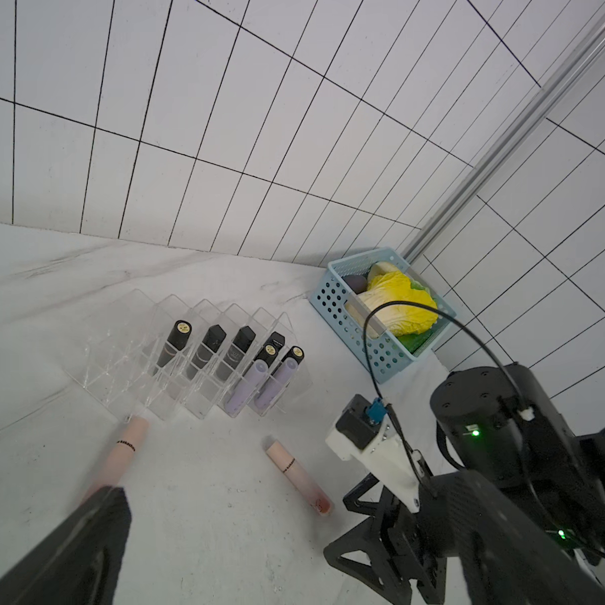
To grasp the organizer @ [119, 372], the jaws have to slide left.
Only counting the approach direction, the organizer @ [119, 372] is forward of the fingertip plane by 23.1 cm.
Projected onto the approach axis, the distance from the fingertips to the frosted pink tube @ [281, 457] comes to 21.0 cm.
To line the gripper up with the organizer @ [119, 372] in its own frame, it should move 16.0 cm left and 13.7 cm down.
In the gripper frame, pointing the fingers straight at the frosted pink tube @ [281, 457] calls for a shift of 1.3 cm right and 23.2 cm down.
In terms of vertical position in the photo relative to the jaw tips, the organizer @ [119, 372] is further up.
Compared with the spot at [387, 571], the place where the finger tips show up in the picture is higher.
